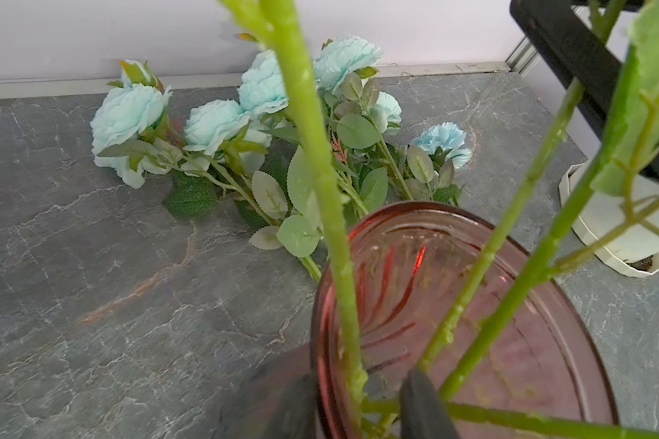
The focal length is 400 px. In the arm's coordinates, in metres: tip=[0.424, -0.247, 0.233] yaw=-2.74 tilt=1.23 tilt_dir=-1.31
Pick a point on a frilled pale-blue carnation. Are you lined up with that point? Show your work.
Frilled pale-blue carnation: at (441, 136)
Spot straight below the gripper: (348, 397)
Error right in the image ≈ 0.159 m
Error up in the image ≈ 0.280 m
Image right, in the arm's axes = (cos(yaw), sin(yaw)) = (cos(-2.74), sin(-2.74)) = (-0.920, -0.391)
Image up, in the arm's axes = (-sin(yaw), cos(yaw)) = (0.391, -0.920)
Move = error right × image right + error up × image up = 0.159 × (-0.920, -0.391) + 0.280 × (0.391, -0.920) = (-0.037, -0.320) m
Goal = tip + move = (0.424, -0.247) + (-0.037, -0.320) = (0.387, -0.567) m
Distance to move = √((-0.037)² + (-0.320)²) = 0.322 m
Lined up (within 0.02 m)? 0.322 ≥ 0.02, so no
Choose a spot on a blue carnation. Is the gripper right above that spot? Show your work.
Blue carnation: at (263, 96)
Spot straight below the gripper: (348, 397)
Error right in the image ≈ -0.026 m
Error up in the image ≈ 0.260 m
Image right, in the arm's axes = (cos(yaw), sin(yaw)) = (cos(-2.74), sin(-2.74)) = (-0.920, -0.391)
Image up, in the arm's axes = (-sin(yaw), cos(yaw)) = (0.391, -0.920)
Move = error right × image right + error up × image up = -0.026 × (-0.920, -0.391) + 0.260 × (0.391, -0.920) = (0.126, -0.229) m
Goal = tip + move = (0.424, -0.247) + (0.126, -0.229) = (0.550, -0.476) m
Distance to move = √(0.126² + (-0.229)²) = 0.261 m
Lined up (within 0.02 m)? 0.261 ≥ 0.02, so no
